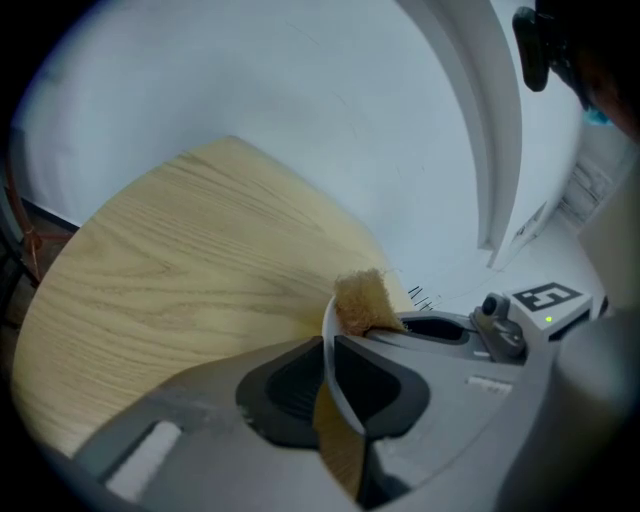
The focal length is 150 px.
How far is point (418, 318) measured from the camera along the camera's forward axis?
12.9cm

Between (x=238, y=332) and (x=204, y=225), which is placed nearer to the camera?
(x=238, y=332)

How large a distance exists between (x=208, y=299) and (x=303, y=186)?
1.157ft

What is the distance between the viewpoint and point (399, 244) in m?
0.754

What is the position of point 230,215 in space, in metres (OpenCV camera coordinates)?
(-0.100, -0.048, 0.146)

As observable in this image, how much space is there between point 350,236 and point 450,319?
10.98 inches

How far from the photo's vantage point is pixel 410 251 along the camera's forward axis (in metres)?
0.825

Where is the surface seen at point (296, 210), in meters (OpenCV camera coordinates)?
(-0.045, -0.086, 0.256)

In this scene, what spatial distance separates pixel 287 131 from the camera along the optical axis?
0.318m

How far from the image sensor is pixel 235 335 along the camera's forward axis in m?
0.087

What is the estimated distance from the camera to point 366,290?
0.118 m

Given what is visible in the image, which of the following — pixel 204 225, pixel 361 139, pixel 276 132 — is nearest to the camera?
pixel 204 225

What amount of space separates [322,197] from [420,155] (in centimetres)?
38.4

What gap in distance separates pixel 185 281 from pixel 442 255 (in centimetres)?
132.3

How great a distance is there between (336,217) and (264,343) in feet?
1.119

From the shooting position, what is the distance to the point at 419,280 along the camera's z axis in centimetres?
111.1

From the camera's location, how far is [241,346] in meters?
0.085

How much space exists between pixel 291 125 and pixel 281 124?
2.6 cm

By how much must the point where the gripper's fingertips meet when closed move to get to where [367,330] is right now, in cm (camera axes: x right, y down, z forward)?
(3.3, 1.2, 1.8)

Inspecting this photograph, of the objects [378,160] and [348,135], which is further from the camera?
[378,160]

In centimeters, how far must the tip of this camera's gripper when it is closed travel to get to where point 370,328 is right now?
3.6

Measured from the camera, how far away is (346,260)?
0.267m

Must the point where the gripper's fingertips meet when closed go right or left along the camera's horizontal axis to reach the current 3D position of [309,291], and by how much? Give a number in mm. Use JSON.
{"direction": "left", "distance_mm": 22}

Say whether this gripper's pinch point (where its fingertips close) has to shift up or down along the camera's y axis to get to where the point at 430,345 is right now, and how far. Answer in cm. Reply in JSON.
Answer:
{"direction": "down", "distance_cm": 2.1}

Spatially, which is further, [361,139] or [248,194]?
[361,139]

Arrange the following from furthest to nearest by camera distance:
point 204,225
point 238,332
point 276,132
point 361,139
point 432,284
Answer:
point 432,284 → point 361,139 → point 276,132 → point 204,225 → point 238,332

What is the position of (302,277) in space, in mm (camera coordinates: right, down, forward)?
(-22, 21, 167)
